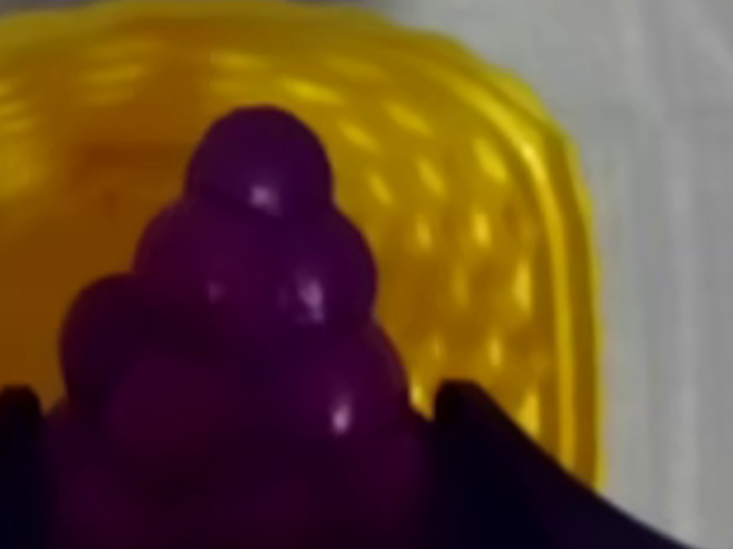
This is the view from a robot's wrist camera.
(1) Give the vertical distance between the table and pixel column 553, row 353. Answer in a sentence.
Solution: Measured up from the table, pixel column 553, row 353 is at 8.6 cm.
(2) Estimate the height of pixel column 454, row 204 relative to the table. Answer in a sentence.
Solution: Relative to the table, the height of pixel column 454, row 204 is 6.0 cm.
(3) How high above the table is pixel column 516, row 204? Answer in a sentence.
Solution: Measured up from the table, pixel column 516, row 204 is at 8.1 cm.
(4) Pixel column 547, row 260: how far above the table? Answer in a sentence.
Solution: Measured up from the table, pixel column 547, row 260 is at 8.7 cm.
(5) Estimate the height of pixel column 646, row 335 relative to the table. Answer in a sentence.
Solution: Measured up from the table, pixel column 646, row 335 is at 0.0 cm.
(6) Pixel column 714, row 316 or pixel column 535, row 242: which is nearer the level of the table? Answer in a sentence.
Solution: The one that's lower is pixel column 714, row 316.
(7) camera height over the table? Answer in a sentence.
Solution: The camera is 26.6 cm above the table.
